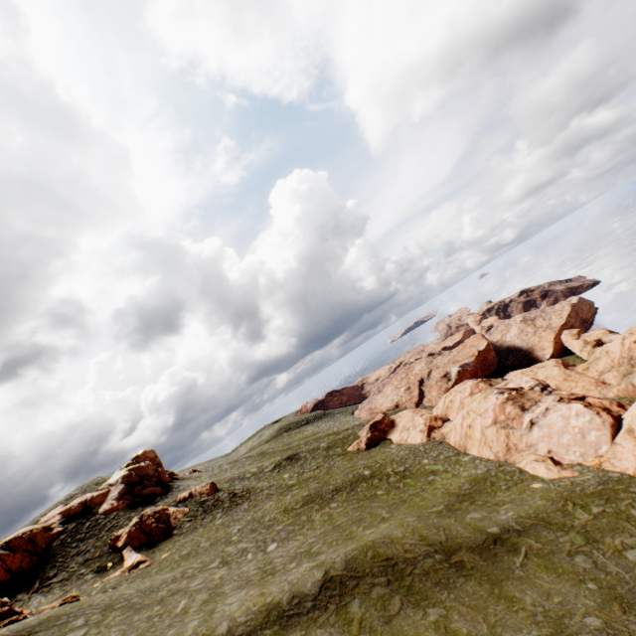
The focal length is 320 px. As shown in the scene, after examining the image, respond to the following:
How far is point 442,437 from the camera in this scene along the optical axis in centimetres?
4366

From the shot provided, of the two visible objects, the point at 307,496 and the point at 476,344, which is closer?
the point at 307,496

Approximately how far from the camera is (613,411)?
2858cm

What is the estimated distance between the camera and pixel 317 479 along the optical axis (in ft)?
140

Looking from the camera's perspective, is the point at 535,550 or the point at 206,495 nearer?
the point at 535,550

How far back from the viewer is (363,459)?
4609cm

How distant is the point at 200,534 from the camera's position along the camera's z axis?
35.6m

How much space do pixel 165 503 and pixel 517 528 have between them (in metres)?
42.1

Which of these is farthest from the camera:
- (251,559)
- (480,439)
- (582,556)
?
(480,439)

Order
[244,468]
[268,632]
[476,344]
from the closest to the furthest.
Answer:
[268,632] → [244,468] → [476,344]

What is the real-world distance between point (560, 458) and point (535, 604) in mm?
18508

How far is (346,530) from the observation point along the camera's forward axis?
84.7ft

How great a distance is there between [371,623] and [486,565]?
22.4 feet

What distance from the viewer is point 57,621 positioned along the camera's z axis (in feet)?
64.8

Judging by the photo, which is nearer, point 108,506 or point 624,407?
point 624,407

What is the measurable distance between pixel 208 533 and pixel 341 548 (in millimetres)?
21183

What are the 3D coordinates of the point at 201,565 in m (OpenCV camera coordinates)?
(-9.76, 20.72, 26.58)

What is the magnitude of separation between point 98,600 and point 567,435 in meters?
39.0

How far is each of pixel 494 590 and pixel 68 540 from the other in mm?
46304

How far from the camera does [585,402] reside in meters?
30.5

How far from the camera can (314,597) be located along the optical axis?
53.5ft

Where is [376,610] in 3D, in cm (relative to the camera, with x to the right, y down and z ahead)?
(275, 1386, 1506)

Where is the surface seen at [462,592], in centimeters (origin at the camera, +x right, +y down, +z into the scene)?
(694, 1320, 1527)
